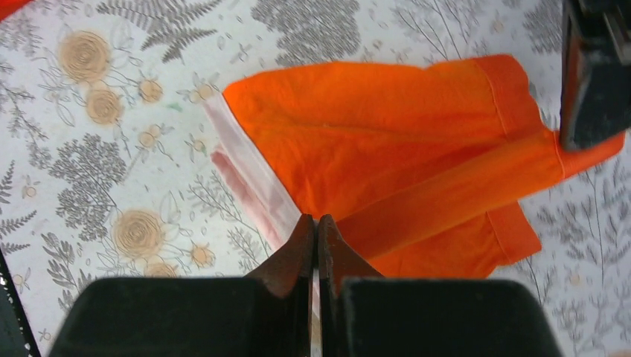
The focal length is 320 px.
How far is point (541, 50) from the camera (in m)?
0.265
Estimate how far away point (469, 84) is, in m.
0.236
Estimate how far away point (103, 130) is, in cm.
25.6
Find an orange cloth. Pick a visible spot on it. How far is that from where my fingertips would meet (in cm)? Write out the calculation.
Where the fingertips would meet: pixel (316, 221), depth ≈ 14.9 cm
Orange cloth: pixel (408, 149), depth ≈ 24.1 cm
Forward = object depth - fingertip depth = 24.1 - 14.9 = 9.2 cm
Right of the fingertips ≈ 6.9 cm
Down from the fingertips ≈ -4.3 cm
Total distance = sqrt(forward^2 + right^2 + down^2) = sqrt(9.2^2 + 6.9^2 + (-4.3)^2) = 12.3 cm
